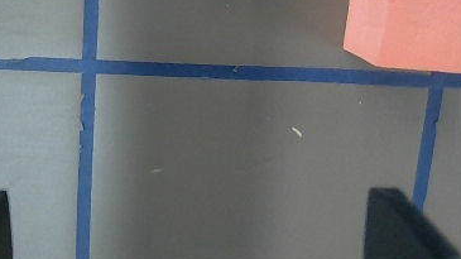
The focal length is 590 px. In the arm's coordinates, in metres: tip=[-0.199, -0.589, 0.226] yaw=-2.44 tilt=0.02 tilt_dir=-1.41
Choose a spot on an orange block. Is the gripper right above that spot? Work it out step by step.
Orange block: pixel (416, 15)
Spot straight below the gripper: (165, 50)
Offset right in the picture ~ 0.142 m
Offset up in the picture ~ 0.028 m
Picture right, in the arm's axes = (cos(yaw), sin(yaw)) = (cos(-2.44), sin(-2.44)) = (-0.764, -0.645)
Picture up, in the arm's axes = (-sin(yaw), cos(yaw)) = (0.645, -0.764)
Move = offset right * picture right + offset up * picture up = 0.142 * (-0.764, -0.645) + 0.028 * (0.645, -0.764) = (-0.090, -0.113) m
Goal = tip + move = (-0.199, -0.589) + (-0.090, -0.113) = (-0.289, -0.702) m
Length of the move = sqrt((-0.090)**2 + (-0.113)**2) = 0.144 m
Lined up (within 0.02 m)? 0.144 >= 0.02, so no
